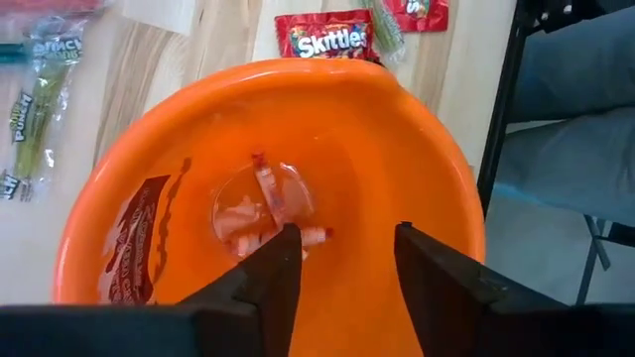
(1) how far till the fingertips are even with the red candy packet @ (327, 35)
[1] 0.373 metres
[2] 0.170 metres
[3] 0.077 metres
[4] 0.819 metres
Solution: [2] 0.170 metres
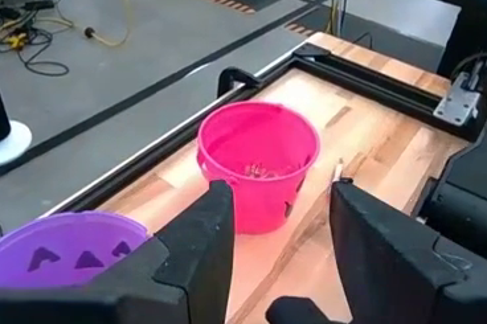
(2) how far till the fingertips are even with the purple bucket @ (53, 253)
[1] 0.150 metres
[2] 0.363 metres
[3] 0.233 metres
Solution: [3] 0.233 metres
